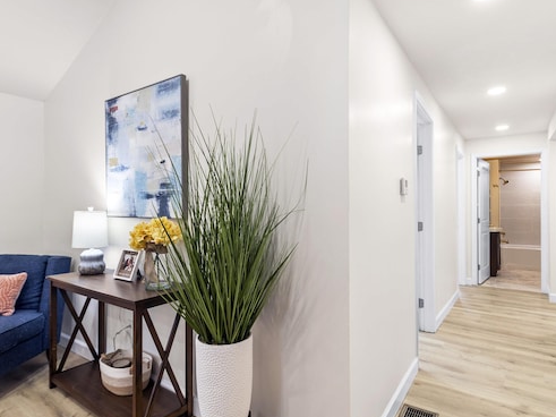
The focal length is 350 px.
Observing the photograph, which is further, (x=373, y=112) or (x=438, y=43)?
(x=438, y=43)

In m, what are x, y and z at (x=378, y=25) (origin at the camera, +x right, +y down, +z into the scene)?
(0.53, -0.96, 1.85)

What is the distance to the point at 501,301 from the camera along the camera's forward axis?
4365 millimetres

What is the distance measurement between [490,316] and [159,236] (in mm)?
3689

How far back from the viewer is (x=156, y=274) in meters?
1.86

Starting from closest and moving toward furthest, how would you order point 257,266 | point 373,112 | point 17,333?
point 257,266 → point 373,112 → point 17,333

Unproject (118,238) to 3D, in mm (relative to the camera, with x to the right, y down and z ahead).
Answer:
(-1162, 218, 2489)

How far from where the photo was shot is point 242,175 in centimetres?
172

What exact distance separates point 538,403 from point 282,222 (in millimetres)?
2008

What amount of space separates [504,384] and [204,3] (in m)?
3.08

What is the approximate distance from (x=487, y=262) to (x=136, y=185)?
18.4ft

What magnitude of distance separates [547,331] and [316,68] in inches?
138

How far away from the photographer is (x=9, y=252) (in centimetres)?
305

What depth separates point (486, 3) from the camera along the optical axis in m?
1.83

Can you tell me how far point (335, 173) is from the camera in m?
1.48

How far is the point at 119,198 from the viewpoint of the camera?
244cm

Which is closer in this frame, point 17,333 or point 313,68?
point 313,68

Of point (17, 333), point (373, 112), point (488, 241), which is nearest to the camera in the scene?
point (373, 112)

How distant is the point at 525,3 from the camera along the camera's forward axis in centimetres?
184

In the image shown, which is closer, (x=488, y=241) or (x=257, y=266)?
(x=257, y=266)

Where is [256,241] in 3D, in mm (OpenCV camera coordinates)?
(-98, 151, 1555)

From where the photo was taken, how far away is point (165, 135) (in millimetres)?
2121

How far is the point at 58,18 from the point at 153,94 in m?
1.07
